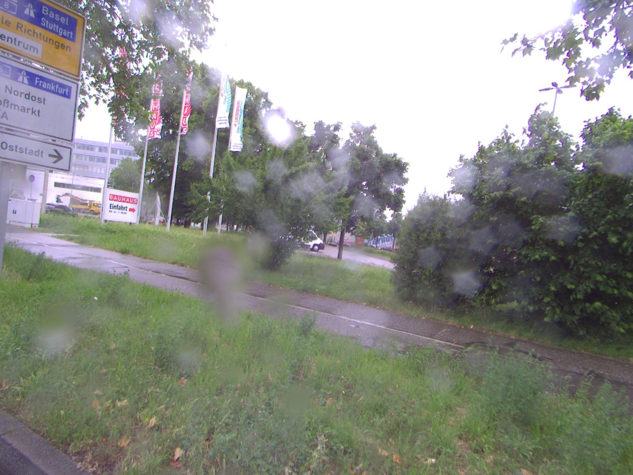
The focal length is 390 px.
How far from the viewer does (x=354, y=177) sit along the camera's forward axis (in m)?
18.1

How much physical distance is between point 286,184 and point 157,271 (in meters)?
4.41

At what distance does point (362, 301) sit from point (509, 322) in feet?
11.0

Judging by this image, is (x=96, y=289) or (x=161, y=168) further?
(x=161, y=168)

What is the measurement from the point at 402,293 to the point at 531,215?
3.58m

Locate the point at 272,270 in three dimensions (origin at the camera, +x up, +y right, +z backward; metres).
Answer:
(-1.09, -1.53, -13.47)

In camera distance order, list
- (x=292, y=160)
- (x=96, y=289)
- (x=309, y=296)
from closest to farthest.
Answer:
(x=96, y=289) → (x=309, y=296) → (x=292, y=160)

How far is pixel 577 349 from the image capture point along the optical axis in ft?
24.9

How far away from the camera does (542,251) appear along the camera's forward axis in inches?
313

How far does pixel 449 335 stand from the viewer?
742cm

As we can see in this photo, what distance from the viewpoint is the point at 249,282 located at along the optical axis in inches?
436

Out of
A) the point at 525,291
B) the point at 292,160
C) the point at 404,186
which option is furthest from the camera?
the point at 404,186

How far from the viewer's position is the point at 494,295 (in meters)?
9.40

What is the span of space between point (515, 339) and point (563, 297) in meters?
1.52

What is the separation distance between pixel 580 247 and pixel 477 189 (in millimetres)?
2300

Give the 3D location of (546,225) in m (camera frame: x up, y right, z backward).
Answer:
(0.21, 4.44, -7.74)

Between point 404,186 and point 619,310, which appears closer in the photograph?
point 619,310

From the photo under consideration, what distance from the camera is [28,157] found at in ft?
22.6

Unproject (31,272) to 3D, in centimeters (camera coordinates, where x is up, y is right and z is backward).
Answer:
(-61, -506, -672)

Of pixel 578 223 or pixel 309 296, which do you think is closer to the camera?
pixel 578 223

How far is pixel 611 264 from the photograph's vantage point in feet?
24.5

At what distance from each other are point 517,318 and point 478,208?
258 centimetres

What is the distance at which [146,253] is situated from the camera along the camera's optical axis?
45.7 ft
